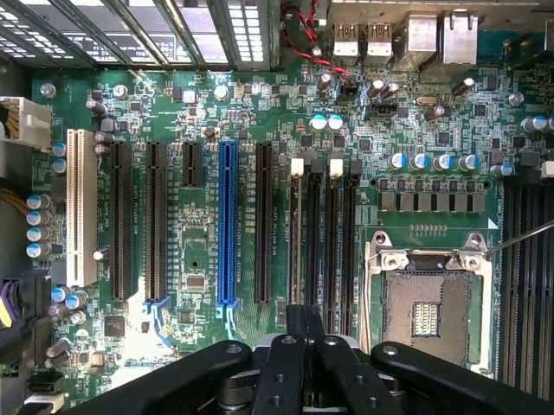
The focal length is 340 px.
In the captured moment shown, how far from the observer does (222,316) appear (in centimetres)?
18.3

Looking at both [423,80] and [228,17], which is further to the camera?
[423,80]

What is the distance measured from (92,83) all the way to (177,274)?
4.77 inches

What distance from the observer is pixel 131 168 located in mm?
196

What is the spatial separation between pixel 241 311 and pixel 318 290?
46 millimetres

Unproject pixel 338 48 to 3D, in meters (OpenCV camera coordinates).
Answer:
(0.033, -0.086, 0.179)

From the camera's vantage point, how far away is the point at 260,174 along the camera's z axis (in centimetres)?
18.8

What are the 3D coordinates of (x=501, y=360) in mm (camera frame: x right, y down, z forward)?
(133, 88, 198)

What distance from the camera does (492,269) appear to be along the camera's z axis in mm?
197

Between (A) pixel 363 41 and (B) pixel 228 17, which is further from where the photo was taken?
(A) pixel 363 41

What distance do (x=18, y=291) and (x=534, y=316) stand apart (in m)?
0.28

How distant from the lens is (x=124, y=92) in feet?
0.64

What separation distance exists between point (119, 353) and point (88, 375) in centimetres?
2.3

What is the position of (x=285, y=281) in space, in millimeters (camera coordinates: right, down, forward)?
(5, 41, 198)

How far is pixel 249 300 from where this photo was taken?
0.20 m

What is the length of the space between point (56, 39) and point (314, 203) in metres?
0.15

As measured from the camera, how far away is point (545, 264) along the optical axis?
19.5 cm

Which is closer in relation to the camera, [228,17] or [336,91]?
[228,17]

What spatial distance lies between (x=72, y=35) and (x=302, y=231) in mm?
151

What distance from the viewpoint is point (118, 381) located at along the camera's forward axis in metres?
0.20

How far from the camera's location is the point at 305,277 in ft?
0.64
